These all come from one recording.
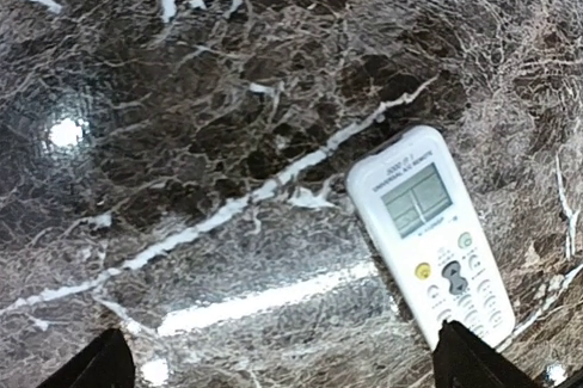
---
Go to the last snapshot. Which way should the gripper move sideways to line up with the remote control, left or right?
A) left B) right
B
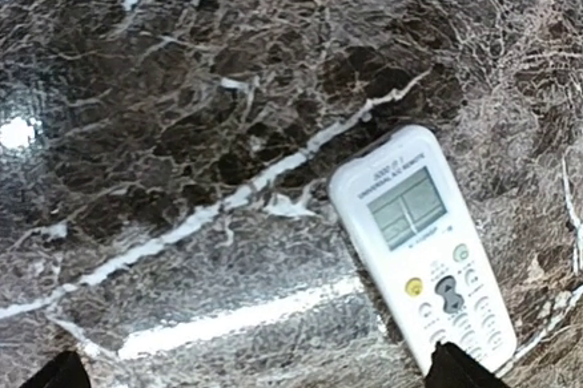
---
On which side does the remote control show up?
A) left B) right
B
